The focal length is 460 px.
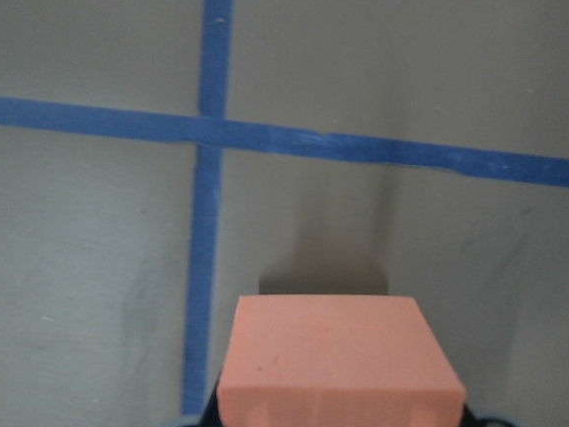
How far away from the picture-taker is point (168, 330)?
18.2 centimetres

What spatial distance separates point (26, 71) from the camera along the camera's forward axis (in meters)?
0.17

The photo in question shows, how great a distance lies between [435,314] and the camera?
175 mm

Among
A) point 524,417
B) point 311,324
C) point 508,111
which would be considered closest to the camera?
point 311,324

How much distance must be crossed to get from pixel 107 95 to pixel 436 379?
142mm

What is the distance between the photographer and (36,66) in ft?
0.55

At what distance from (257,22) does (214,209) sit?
6.8 centimetres

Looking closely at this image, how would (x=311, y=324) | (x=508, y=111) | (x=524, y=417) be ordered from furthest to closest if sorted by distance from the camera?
(x=524, y=417), (x=508, y=111), (x=311, y=324)

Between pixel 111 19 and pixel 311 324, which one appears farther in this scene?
pixel 111 19

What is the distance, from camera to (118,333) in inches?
7.24

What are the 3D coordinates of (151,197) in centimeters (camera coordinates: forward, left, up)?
(17.3, 5.0, 0.6)

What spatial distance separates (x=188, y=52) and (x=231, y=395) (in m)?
0.12

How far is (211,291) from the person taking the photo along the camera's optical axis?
0.585 feet

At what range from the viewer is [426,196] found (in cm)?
16.7

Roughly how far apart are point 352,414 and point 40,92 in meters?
0.15

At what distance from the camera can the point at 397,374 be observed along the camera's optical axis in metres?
0.12

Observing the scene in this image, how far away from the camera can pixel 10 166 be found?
173 millimetres

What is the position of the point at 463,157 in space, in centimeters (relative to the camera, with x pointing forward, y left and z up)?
(16.3, -6.4, 2.0)

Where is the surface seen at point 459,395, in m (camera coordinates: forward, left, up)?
(0.112, -0.043, -0.045)

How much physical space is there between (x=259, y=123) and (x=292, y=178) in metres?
0.02

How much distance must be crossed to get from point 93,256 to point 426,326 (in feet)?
0.41

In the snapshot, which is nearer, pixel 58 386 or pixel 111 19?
pixel 111 19

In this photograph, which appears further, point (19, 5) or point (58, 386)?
point (58, 386)
